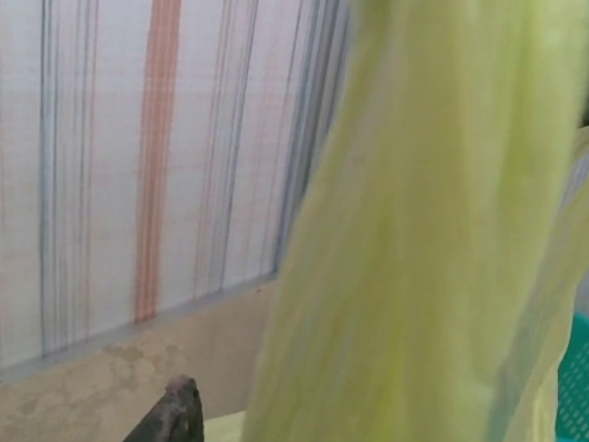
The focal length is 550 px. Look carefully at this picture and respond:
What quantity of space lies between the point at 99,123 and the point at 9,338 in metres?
0.247

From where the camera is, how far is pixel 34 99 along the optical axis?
51.2cm

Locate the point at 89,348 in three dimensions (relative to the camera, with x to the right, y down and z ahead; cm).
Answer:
(-23.8, 14.8, 62.8)

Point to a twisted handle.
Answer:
(419, 301)

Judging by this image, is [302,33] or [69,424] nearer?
[69,424]

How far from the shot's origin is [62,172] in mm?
558

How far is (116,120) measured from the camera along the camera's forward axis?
1.937 ft

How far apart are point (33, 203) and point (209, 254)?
0.285m

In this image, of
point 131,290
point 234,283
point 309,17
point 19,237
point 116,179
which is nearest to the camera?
point 19,237

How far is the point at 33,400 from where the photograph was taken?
1.687 ft

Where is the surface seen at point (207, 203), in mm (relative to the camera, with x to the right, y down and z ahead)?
(-118, -24, 746)

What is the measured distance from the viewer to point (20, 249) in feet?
1.796

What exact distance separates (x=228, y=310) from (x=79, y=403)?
0.827 ft

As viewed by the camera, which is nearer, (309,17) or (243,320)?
(243,320)

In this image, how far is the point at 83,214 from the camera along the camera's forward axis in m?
0.594

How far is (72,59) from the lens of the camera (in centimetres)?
52.9

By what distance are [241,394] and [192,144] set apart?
0.310m

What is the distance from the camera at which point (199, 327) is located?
0.684 meters
